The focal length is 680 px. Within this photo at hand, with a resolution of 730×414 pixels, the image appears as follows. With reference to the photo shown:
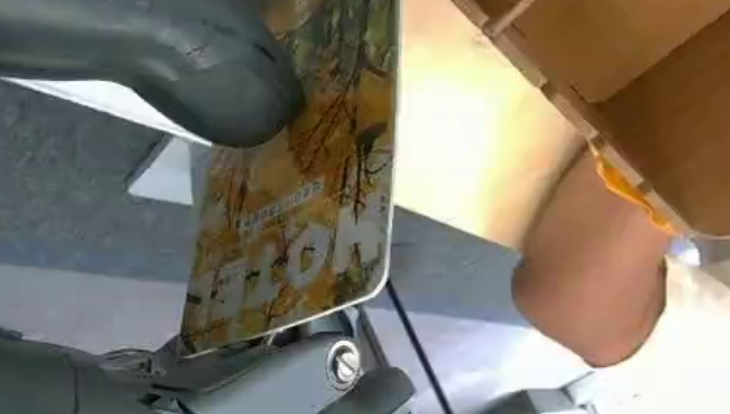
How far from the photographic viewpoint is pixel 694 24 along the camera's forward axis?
238mm

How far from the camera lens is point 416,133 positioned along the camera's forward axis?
367mm

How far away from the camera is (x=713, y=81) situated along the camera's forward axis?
232 mm

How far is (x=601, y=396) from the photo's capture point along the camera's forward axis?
5.465 meters

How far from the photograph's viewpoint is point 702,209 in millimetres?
222

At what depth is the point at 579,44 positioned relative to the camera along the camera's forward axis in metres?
0.237

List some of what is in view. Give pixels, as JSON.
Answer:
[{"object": "yellow patterned card", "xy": [307, 156]}]
